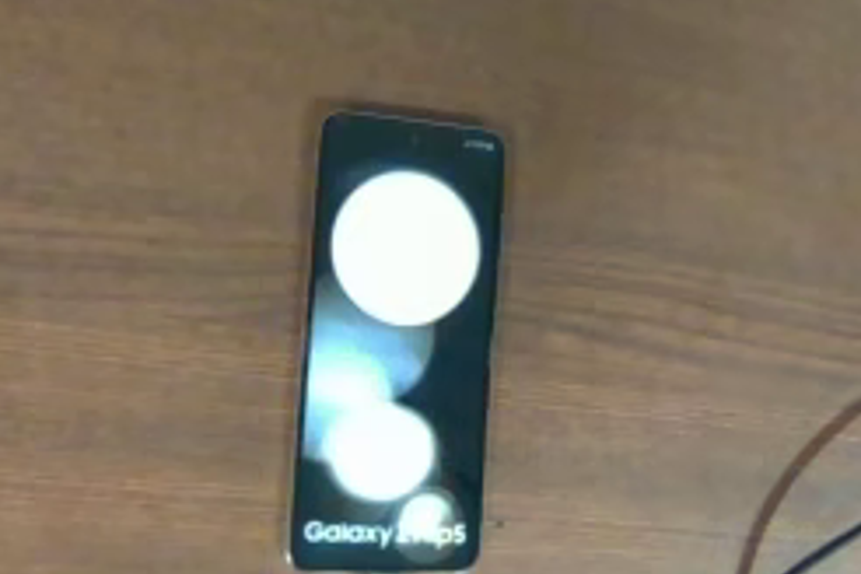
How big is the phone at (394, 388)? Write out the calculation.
True size ≈ 16.5 cm
Edge pixels: (382, 573), (412, 119)
Size in the image = √((412 − 382)² + (573 − 119)²) = 455 px
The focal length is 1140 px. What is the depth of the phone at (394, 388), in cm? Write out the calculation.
Depth = focal length × true size ÷ size in the image = 1140 × 16.5 ÷ 455 = 41.3 cm
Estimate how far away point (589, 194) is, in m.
0.451
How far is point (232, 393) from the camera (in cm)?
40.1
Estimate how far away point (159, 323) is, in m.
0.395
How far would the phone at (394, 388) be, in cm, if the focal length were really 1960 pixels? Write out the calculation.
Depth = focal length × true size ÷ size in the image = 1960 × 16.5 ÷ 455 = 71.1 cm
